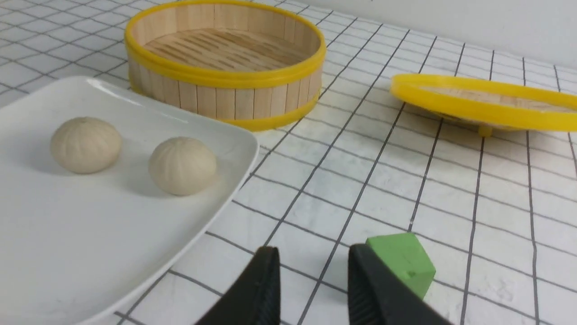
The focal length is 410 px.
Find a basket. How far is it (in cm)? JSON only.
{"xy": [227, 55], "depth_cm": 50.8}
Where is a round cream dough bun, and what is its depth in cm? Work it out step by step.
Position in the image: (87, 139)
Endpoints: (86, 117), (86, 173)
Size in the image = 173 − 117 = 56 px
Actual size ≈ 4.6 cm
Depth = focal length × actual size / size in the image = 410 × 4.6 / 56 = 33.7 cm
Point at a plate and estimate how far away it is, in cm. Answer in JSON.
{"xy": [97, 233], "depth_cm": 29.4}
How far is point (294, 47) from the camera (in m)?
0.533
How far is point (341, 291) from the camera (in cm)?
28.1
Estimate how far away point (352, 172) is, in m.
0.388
